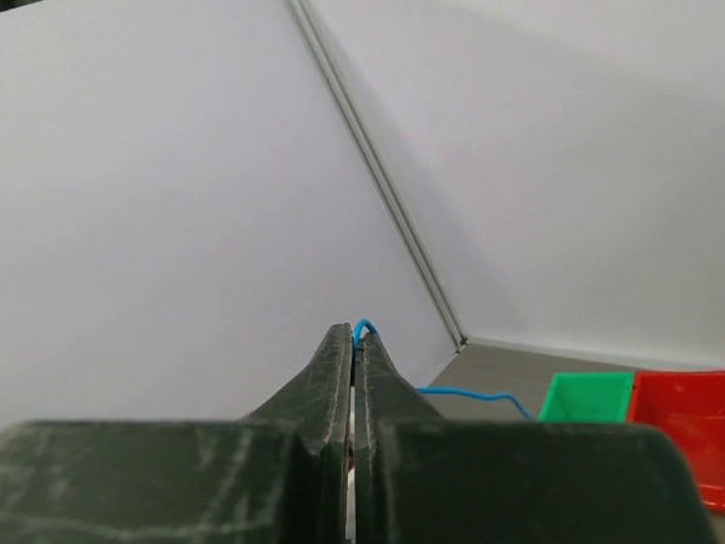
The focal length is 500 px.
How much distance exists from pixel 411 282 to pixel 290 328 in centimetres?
31.5

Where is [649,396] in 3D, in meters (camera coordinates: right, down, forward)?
(0.412, 0.179, 0.701)

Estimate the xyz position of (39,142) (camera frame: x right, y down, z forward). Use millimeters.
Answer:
(-474, -191, 725)

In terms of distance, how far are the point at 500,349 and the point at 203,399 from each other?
60.7 cm

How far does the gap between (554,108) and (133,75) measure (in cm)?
65.7

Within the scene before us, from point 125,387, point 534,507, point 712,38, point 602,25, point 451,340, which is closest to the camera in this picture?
point 534,507

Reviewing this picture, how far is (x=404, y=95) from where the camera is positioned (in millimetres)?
906

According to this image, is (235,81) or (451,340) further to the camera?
(451,340)

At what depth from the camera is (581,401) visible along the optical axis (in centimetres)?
77.6

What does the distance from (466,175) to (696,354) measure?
47.8 cm

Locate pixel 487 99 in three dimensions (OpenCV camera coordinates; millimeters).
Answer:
(199, -274, 789)

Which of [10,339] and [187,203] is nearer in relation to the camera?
[10,339]

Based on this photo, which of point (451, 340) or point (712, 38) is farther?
point (451, 340)

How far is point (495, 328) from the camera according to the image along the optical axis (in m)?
1.09

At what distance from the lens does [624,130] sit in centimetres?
66.5

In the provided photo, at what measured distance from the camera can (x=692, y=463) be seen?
631 millimetres

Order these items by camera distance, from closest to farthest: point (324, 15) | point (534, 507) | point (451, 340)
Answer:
point (534, 507) → point (324, 15) → point (451, 340)

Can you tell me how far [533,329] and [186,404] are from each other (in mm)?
680

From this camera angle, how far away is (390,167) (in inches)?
41.07

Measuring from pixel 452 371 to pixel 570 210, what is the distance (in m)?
0.43

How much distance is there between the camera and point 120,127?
2.577 feet

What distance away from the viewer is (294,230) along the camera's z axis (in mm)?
955

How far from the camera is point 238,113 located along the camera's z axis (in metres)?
0.90
